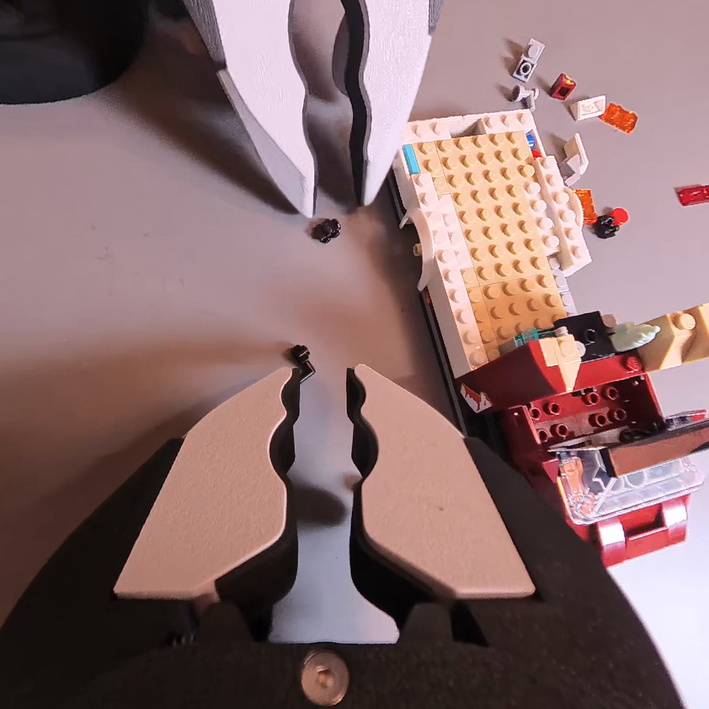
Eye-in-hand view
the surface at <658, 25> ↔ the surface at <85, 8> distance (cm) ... 28.6
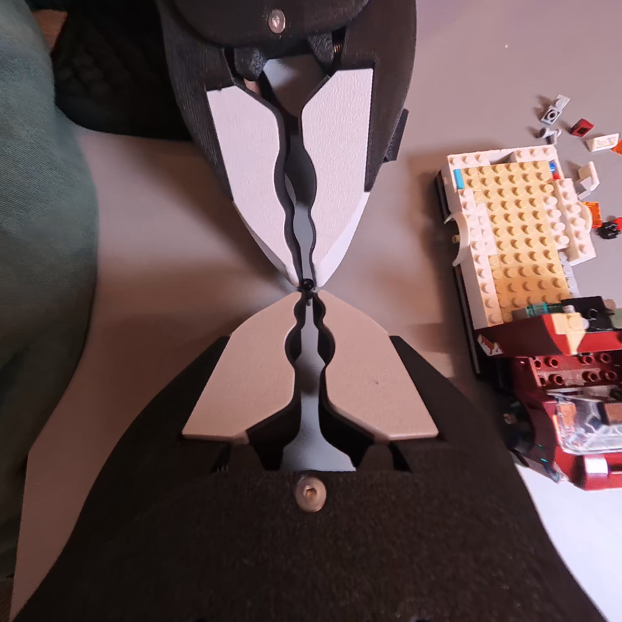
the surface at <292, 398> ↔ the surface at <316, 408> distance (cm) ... 8.7
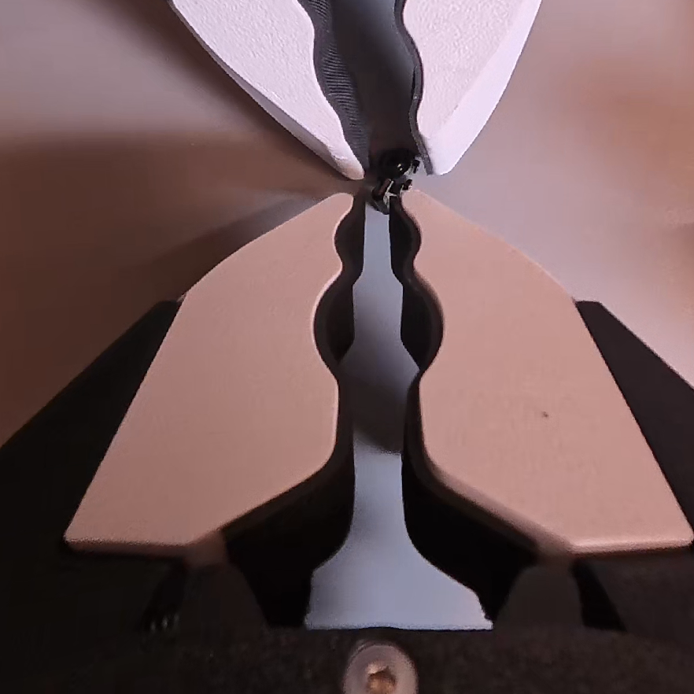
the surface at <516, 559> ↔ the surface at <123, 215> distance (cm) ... 13.0
